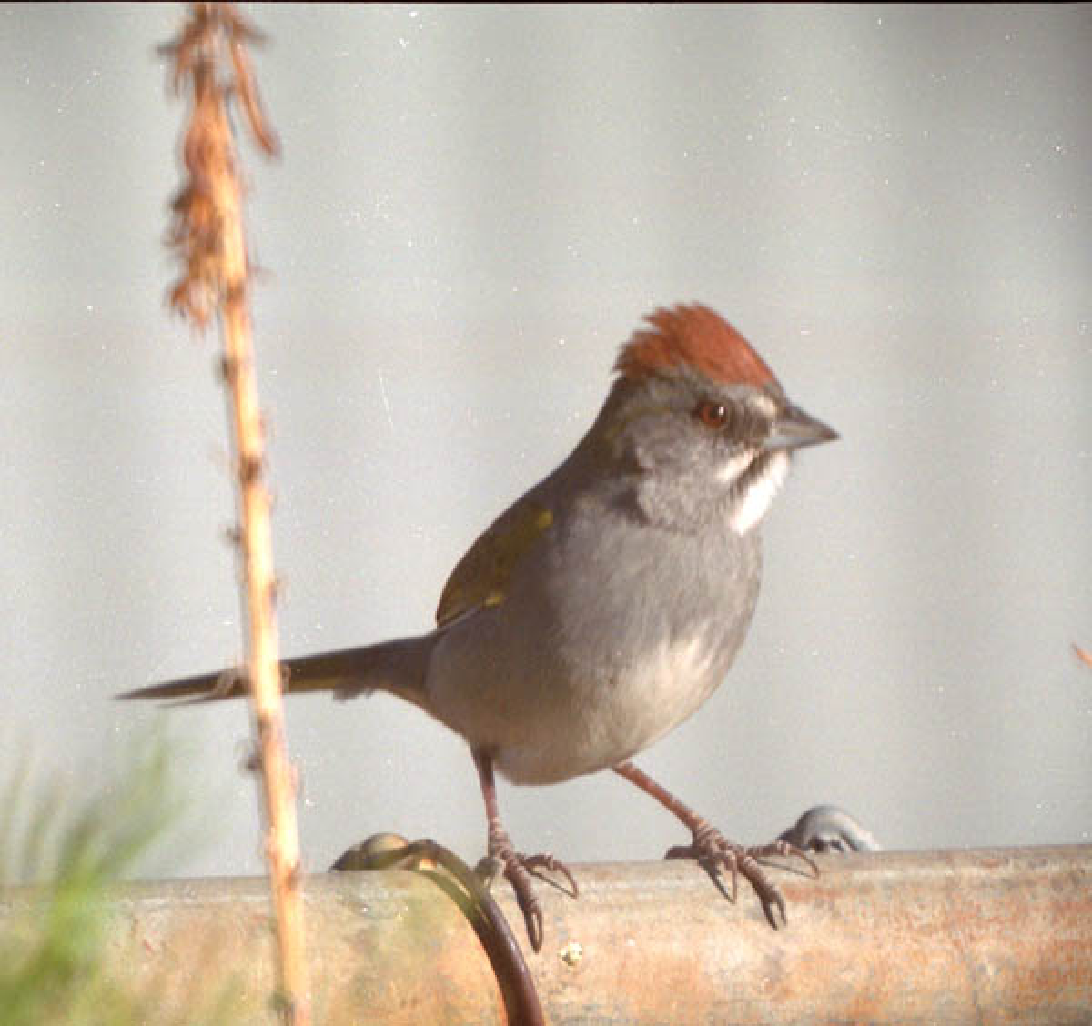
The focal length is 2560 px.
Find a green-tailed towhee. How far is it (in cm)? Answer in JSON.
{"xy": [601, 590], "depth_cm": 47.1}
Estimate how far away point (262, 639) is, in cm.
22.6
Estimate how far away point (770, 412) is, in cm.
46.3
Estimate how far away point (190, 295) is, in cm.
22.7
